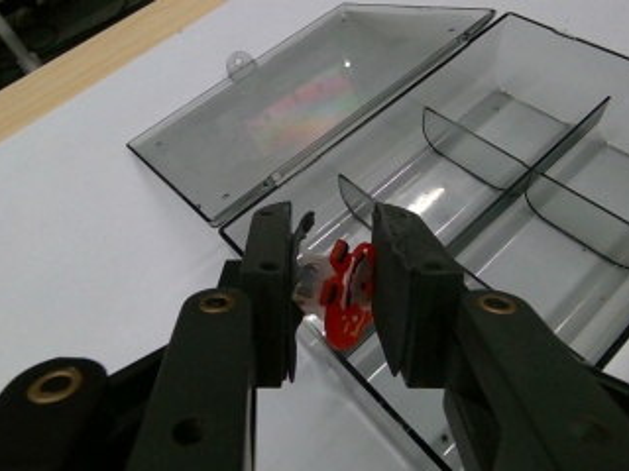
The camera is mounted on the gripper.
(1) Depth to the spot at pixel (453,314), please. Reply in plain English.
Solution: That's 7.8 centimeters.
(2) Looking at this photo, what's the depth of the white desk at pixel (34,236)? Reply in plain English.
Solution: Roughly 23.3 centimeters from the viewpoint.
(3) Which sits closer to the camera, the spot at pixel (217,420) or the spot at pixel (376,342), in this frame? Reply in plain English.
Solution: Going with the spot at pixel (217,420).
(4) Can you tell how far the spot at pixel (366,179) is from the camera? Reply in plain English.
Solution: I'd say 22.6 centimeters.
